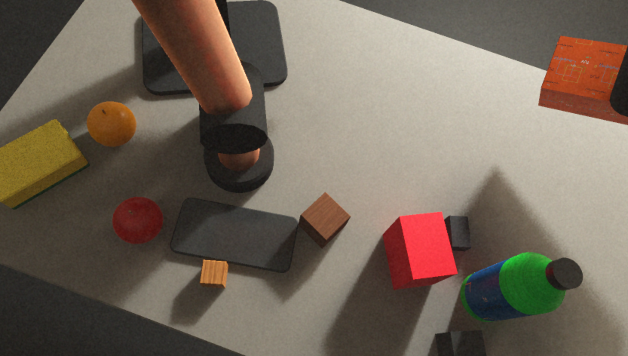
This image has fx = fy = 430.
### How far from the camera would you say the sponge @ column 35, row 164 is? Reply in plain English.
The sponge @ column 35, row 164 sits about 56.1 centimetres away.

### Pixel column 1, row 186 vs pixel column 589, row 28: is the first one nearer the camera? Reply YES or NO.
YES

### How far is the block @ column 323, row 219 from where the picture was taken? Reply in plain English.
I'd estimate 55.7 centimetres.

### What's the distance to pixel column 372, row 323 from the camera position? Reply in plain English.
56.0 centimetres, roughly.

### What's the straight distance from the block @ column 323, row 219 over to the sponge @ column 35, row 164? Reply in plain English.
Approximately 37.9 centimetres.

